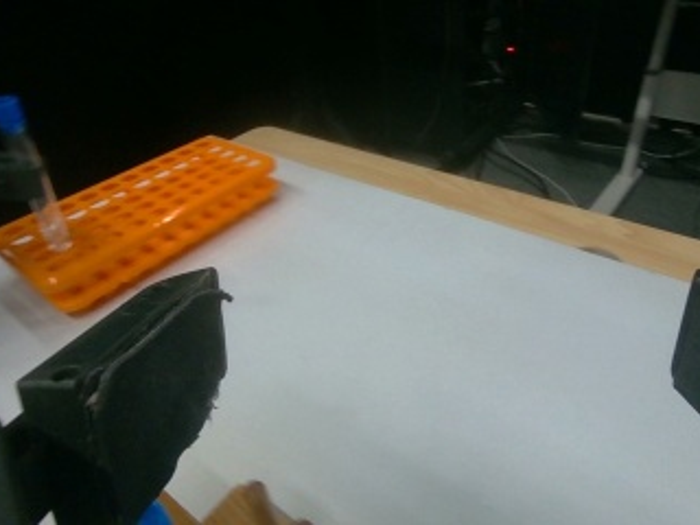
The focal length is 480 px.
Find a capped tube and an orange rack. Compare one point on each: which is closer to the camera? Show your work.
Capped tube: at (36, 180), depth ≈ 32.3 cm
Orange rack: at (145, 224), depth ≈ 41.8 cm
Comparison: 32.3 < 41.8
Closer to the camera: capped tube
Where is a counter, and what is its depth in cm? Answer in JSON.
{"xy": [429, 329], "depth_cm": 36.5}
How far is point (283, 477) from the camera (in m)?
0.279
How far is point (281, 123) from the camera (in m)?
1.650
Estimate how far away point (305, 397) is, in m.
0.323
